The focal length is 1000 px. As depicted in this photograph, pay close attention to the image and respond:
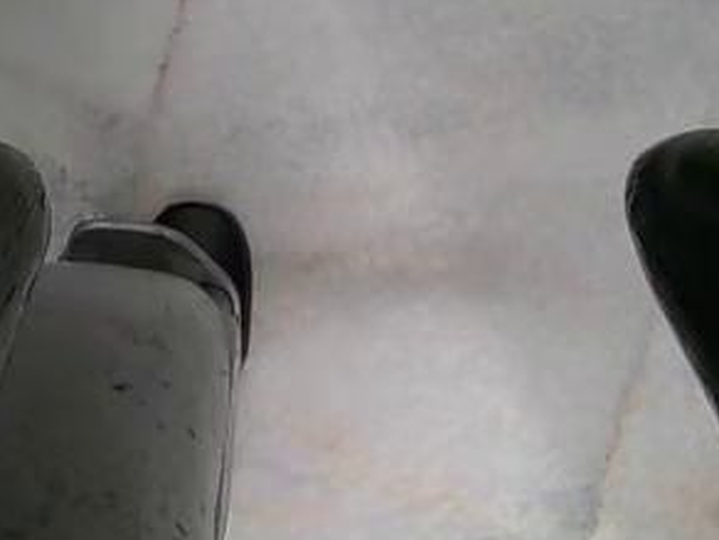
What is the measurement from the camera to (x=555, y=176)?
2.032 feet

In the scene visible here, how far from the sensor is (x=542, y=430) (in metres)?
0.64

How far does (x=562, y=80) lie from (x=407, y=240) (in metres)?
0.13

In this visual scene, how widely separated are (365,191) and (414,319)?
84 mm

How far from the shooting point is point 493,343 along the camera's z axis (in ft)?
2.06

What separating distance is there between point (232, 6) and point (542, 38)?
18.6 cm

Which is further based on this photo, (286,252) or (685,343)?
(286,252)

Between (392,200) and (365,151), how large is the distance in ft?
0.11

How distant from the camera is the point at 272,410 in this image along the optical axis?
621 millimetres

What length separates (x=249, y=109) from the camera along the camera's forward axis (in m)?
0.60

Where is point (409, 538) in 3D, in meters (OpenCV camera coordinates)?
(0.030, 0.165, 0.640)

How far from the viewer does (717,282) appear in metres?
0.09

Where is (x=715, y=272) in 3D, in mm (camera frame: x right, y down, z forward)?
(31, 0, 94)

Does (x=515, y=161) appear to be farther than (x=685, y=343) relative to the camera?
Yes

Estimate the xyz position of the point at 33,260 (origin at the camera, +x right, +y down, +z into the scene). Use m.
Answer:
(-0.031, -0.001, 0.094)

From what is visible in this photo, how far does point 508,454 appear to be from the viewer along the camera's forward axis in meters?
0.64

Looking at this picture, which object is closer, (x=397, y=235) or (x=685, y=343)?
(x=685, y=343)

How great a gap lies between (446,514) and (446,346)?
0.10 m

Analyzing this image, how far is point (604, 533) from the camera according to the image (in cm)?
65.2

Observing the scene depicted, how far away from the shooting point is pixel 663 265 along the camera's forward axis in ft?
0.34

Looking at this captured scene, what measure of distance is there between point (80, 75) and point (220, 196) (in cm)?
11.2
